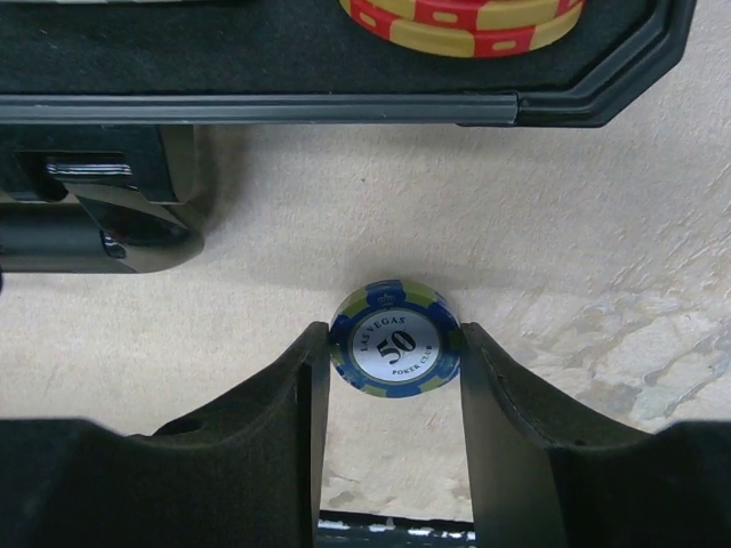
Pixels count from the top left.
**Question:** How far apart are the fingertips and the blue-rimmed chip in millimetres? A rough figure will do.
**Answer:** 6 mm

